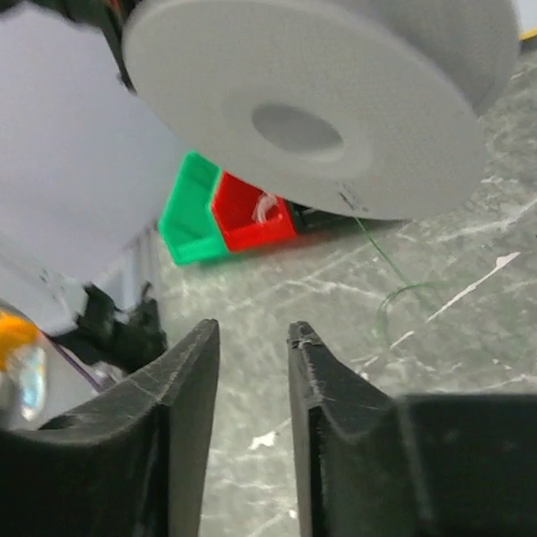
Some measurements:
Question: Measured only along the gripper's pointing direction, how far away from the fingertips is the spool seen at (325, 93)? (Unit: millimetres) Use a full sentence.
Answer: The fingertips would draw even with the spool seen at (325, 93) after a forward move of 131 millimetres.

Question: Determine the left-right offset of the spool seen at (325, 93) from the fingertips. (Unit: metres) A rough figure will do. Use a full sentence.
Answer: The side-to-side move that centers the gripper on the spool seen at (325, 93) is 0.03 metres right.

